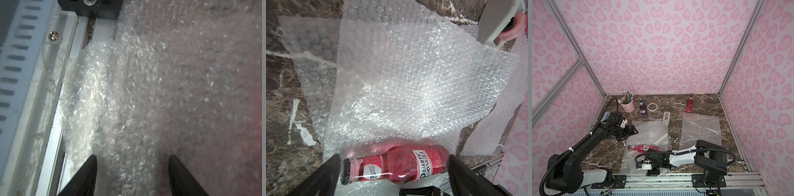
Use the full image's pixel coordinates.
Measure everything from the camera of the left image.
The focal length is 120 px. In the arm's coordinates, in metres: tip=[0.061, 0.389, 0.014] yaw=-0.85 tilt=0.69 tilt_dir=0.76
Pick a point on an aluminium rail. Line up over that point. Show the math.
Aluminium rail: pixel (77, 42)
Going straight down, the gripper lands at: (132, 158)
Gap right in the picture: about -0.057 m
Gap up in the picture: about 0.100 m
Picture right, in the arm's axes = (cos(yaw), sin(yaw)) = (cos(-0.85), sin(-0.85)) = (0.660, -0.751)
Picture up, in the arm's axes = (-sin(yaw), cos(yaw)) = (0.751, 0.660)
Move = gap right * picture right + gap up * picture up = -0.057 * (0.660, -0.751) + 0.100 * (0.751, 0.660) = (0.037, 0.109) m
Goal = tip + move = (0.061, 0.389) + (0.037, 0.109) = (0.098, 0.498) m
Length of the move = sqrt(0.037^2 + 0.109^2) = 0.115 m
Lined up before moving (within 0.02 m)? 0.115 >= 0.02, so no
